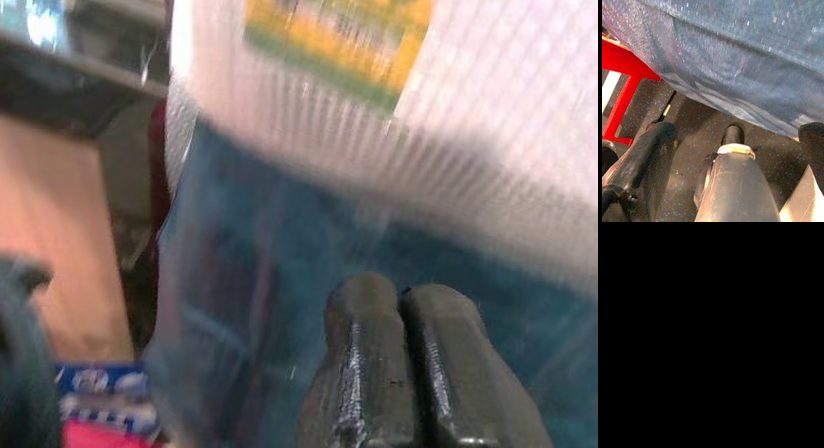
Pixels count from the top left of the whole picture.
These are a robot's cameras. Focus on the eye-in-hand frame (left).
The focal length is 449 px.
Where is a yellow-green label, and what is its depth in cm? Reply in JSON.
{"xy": [334, 32], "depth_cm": 19.5}
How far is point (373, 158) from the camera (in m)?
0.244
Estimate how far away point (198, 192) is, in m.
0.330
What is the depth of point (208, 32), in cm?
21.5
